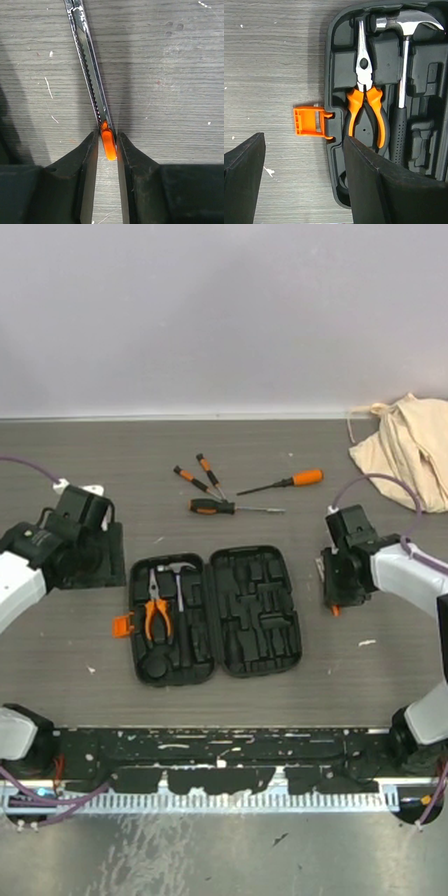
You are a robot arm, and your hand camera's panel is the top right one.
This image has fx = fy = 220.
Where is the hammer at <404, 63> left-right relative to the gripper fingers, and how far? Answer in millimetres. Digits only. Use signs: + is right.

+109

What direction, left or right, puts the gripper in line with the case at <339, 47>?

right

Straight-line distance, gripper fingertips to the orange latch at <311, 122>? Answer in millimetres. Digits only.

120

